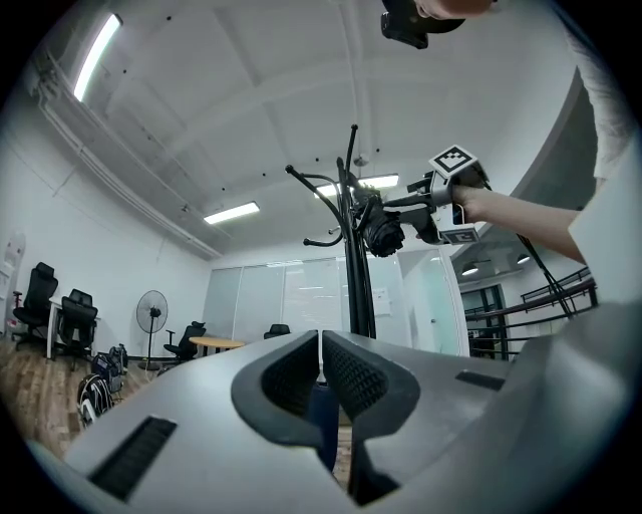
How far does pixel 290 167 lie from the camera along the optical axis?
1.184 feet

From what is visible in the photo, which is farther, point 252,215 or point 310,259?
point 252,215

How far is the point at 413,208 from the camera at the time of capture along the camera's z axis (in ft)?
0.80

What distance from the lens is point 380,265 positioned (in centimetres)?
285.2

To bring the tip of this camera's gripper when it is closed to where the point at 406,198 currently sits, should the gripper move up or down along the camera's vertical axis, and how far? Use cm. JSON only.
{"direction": "up", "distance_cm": 15.7}

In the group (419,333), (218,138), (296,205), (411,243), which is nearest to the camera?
(218,138)

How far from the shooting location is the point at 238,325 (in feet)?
9.50

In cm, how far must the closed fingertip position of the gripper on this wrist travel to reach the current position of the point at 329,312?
274.2

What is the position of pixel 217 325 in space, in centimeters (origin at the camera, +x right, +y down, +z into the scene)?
(-246.7, 165.1, 301.7)

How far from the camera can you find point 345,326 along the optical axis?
2508 millimetres

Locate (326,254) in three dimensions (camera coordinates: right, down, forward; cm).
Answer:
(12.1, -4.5, 321.5)

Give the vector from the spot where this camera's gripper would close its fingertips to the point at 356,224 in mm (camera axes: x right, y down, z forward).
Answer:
(88, -140, 287)

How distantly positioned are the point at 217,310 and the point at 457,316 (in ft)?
17.17

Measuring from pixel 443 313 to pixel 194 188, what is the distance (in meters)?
6.13

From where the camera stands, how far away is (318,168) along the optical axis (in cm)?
278.0

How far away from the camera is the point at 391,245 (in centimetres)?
25.1

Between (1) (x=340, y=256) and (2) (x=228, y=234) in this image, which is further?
(2) (x=228, y=234)

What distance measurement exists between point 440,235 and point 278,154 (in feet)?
10.18

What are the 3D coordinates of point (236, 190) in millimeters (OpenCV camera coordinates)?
(-1971, -1550, 3104)

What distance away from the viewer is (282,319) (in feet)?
9.10

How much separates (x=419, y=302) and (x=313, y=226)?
285.1cm

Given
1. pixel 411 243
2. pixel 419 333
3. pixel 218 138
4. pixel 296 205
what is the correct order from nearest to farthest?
1. pixel 218 138
2. pixel 419 333
3. pixel 411 243
4. pixel 296 205

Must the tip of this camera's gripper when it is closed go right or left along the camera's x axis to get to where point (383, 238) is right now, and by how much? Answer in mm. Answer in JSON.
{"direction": "right", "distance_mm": 100}

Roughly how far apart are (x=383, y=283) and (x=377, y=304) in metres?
0.41

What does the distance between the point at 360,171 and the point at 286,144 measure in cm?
143.7

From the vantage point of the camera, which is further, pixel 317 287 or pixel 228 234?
pixel 228 234

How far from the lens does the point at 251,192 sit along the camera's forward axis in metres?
3.10
